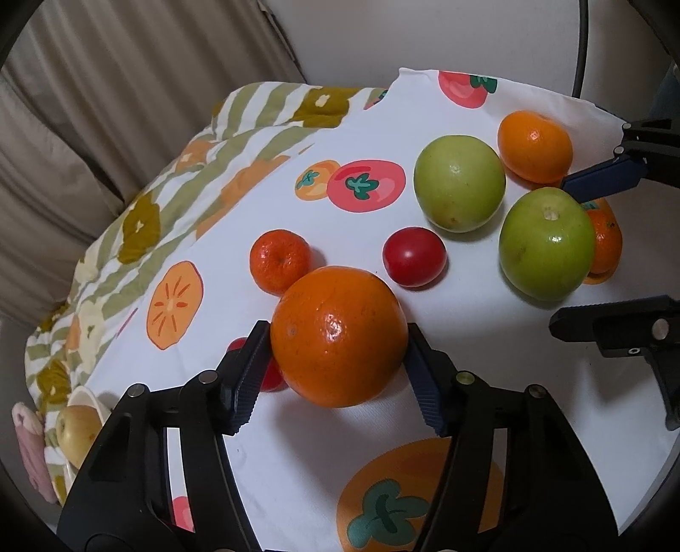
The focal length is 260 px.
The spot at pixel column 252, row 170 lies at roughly 22.7 inches from the camera.
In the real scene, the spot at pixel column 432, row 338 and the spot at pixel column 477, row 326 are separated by 1.0 inches, point to point.
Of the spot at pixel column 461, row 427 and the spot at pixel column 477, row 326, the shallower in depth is the spot at pixel column 461, row 427.
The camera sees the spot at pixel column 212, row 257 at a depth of 8.2 inches.
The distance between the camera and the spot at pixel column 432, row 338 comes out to 4.7 inches.
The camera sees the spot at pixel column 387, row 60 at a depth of 26.7 inches.
